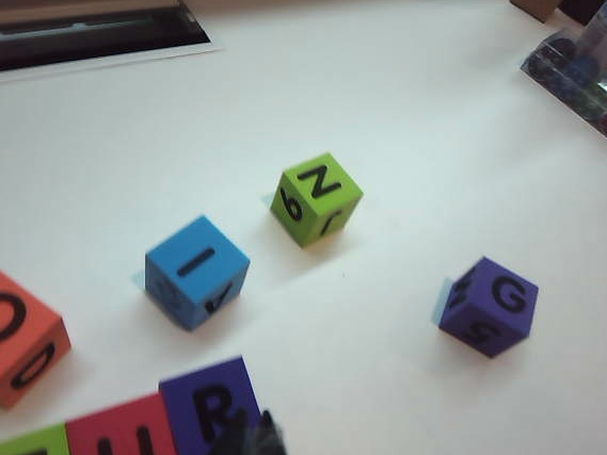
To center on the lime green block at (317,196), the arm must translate right.
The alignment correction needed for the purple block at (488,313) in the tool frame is 0.15 m to the right and 0.15 m down.
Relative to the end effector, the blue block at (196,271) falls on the left.
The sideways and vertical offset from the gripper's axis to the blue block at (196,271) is 0.06 m to the left and 0.10 m down.
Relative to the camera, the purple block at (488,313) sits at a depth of 0.37 m.
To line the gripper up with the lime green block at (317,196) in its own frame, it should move 0.02 m to the right and 0.08 m down.
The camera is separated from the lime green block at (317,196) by 0.38 m.
